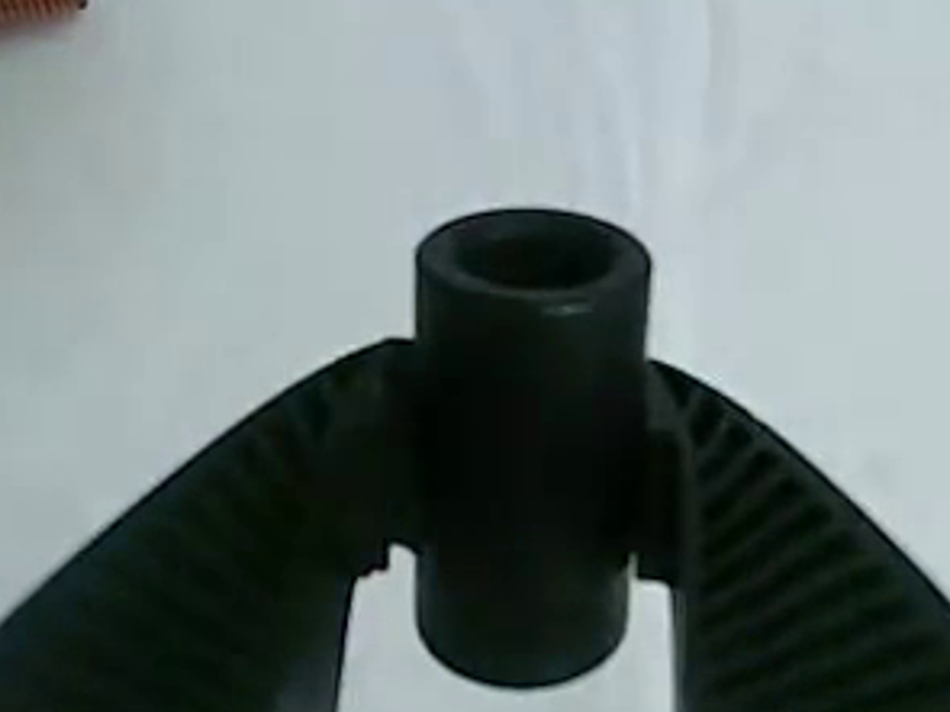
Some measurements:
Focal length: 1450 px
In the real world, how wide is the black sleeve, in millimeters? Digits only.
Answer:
19
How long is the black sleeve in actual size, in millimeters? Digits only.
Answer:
42
